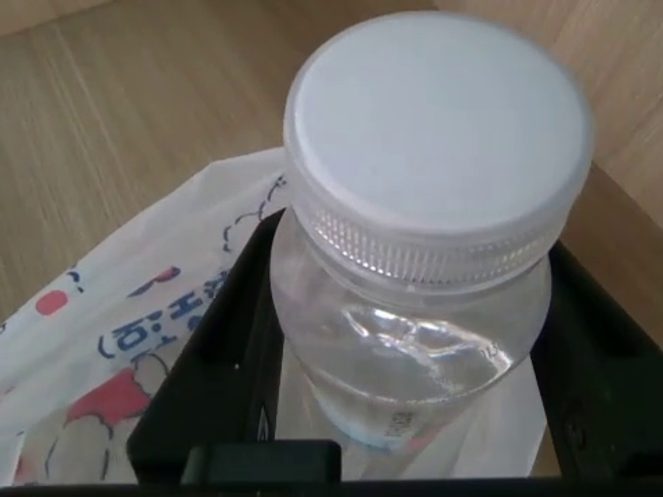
**Question:** Quick check: how far is the spot at pixel 213,66 from the spot at pixel 51,452 in inches? Format: JSON
**Answer:** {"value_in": 12.3}

**Question:** between the spot at pixel 213,66 and the spot at pixel 637,256 which is further from camera
Format: JSON
**Answer:** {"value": "spot at pixel 213,66"}

**Question:** How far is the spot at pixel 109,181 located from the spot at pixel 265,95 in inches? Format: JSON
**Answer:** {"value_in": 5.5}

**Question:** From the viewpoint of this shot, is the spot at pixel 51,452 under 5 inches away? Format: JSON
**Answer:** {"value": false}

**Question:** Checking: how far is the spot at pixel 112,135 from the spot at pixel 637,256 in inches? Format: JSON
**Answer:** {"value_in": 16.3}

**Question:** In this picture, how far from the camera is the spot at pixel 112,135 in inches? Format: JSON
**Answer:** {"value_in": 14.6}

